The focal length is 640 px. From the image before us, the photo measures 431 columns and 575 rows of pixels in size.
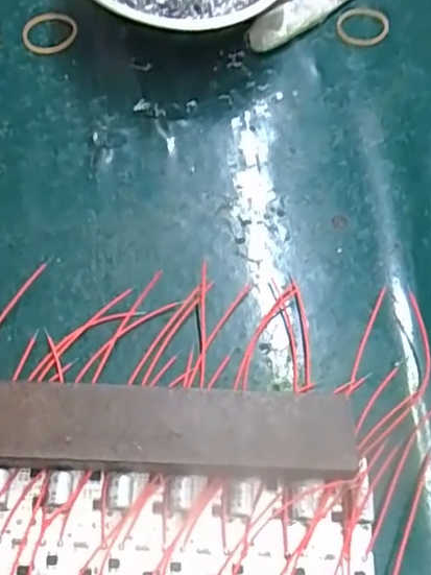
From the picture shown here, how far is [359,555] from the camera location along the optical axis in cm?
26.2

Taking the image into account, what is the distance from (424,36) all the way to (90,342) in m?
0.271

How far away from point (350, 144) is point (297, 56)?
2.61 inches

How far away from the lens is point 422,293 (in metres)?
0.323

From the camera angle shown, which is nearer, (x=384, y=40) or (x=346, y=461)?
(x=346, y=461)

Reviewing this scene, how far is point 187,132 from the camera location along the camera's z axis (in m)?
0.360

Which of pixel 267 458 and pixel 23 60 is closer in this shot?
pixel 267 458

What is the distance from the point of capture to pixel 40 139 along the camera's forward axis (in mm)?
353

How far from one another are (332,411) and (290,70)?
0.686 ft

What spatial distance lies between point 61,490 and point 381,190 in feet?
0.729

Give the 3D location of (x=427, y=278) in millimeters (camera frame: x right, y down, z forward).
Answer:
(105, -4, 326)

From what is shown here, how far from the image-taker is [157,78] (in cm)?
37.4

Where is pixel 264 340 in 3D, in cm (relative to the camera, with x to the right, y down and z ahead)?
(2.3, 2.6, 30.6)

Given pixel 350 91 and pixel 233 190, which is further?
pixel 350 91

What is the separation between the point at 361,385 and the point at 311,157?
130mm

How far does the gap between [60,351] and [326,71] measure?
0.222m

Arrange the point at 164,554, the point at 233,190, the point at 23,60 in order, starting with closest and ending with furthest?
the point at 164,554 → the point at 233,190 → the point at 23,60

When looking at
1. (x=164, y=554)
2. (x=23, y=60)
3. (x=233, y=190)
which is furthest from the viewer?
(x=23, y=60)

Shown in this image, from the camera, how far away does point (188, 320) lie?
1.004 feet

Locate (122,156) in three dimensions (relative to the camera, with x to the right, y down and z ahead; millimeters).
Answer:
(-50, -69, 350)

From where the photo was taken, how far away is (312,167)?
0.354 m

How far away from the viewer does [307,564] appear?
258 mm

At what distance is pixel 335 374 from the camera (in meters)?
0.300
